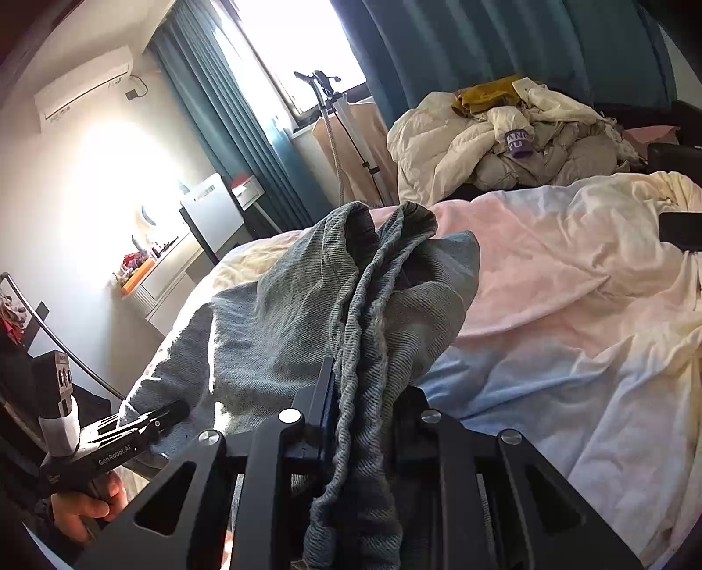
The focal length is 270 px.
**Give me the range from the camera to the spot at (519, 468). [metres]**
Around 0.048 m.

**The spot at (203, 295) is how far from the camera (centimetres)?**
Around 64.5 cm.

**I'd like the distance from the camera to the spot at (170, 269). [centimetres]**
Around 116.5 cm.

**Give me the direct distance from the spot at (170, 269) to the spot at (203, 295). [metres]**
Around 0.778 m.

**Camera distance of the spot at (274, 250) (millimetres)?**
Around 619 mm.

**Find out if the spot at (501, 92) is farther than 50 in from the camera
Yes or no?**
No.

